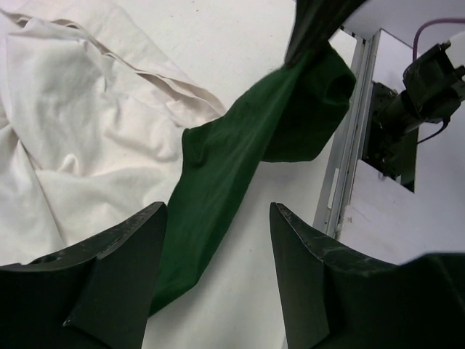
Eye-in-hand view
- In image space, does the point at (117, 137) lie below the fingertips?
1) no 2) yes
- 1
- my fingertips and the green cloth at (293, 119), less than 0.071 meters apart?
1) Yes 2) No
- 2
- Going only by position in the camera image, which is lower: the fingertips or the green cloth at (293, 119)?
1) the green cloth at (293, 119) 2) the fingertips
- 2
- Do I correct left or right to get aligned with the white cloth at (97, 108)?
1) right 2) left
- 2
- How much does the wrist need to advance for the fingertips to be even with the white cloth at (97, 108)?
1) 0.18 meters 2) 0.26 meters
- 1
